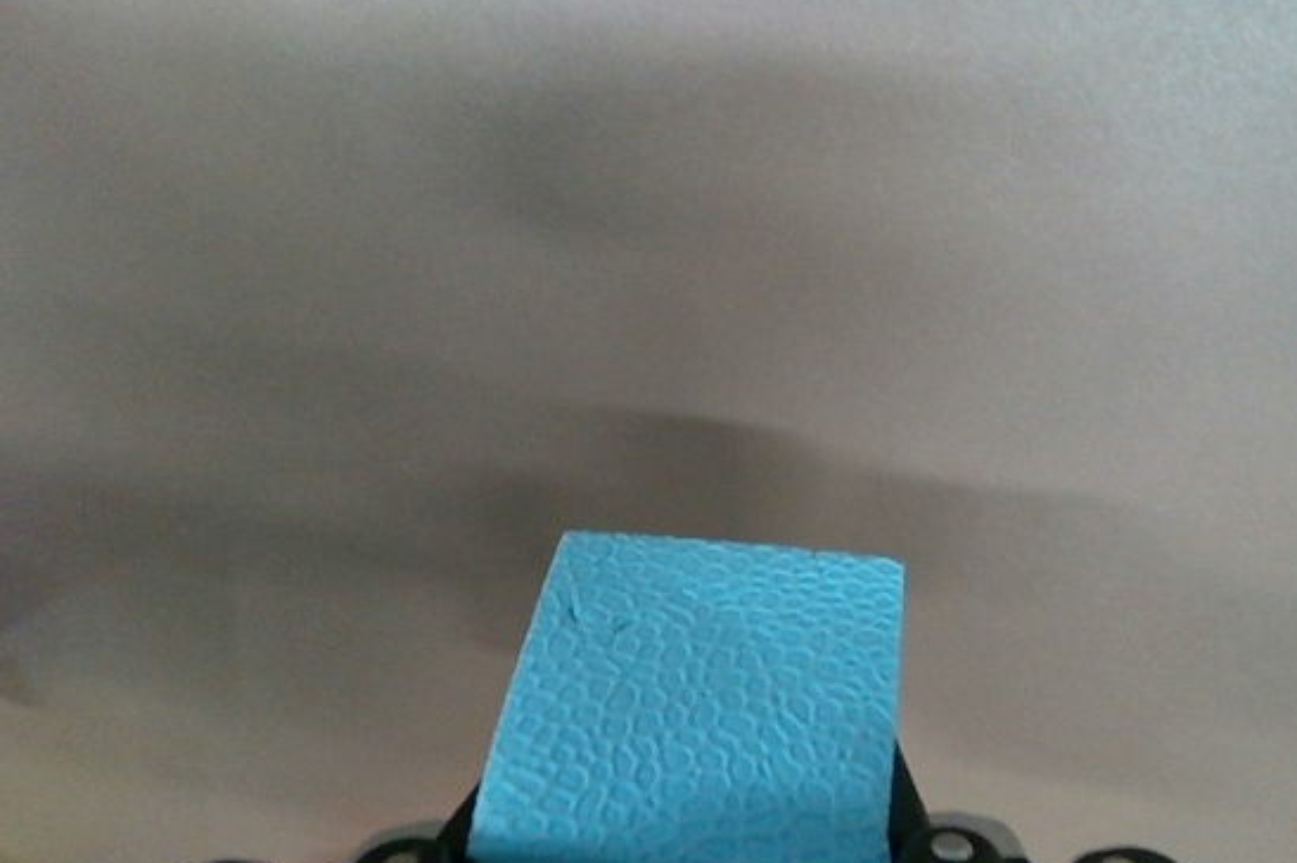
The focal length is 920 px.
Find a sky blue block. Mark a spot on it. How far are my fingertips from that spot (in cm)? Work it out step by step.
Where the fingertips would meet: at (703, 759), depth ≈ 16.4 cm
Sky blue block: at (681, 812), depth ≈ 11.9 cm
Ahead = object depth - fingertip depth = 11.9 - 16.4 = -4.5 cm
Right of the fingertips ≈ 0.0 cm
Down from the fingertips ≈ -1.0 cm
Straight-line distance = √(ahead² + right² + down²) = √((-4.5)² + 0.0² + (-1.0)²) = 4.6 cm
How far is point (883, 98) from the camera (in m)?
0.20
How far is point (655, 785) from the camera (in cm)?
12.1
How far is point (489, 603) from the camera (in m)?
0.26
